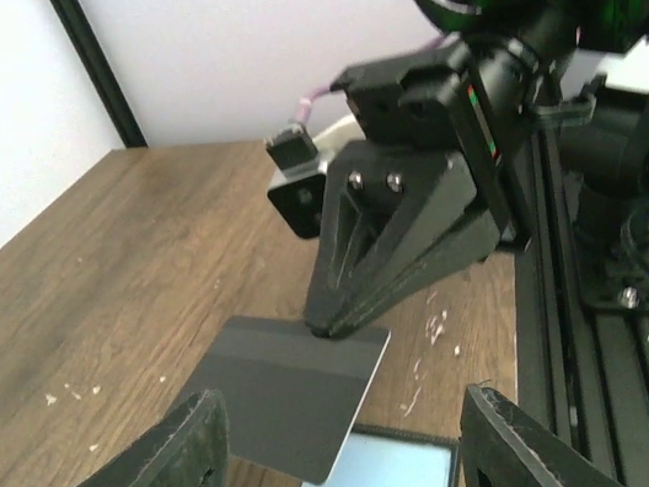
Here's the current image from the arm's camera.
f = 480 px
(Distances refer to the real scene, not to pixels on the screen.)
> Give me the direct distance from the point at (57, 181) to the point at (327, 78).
around 47.3 centimetres
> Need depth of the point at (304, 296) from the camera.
around 49.0 centimetres
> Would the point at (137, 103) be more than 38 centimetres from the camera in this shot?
yes
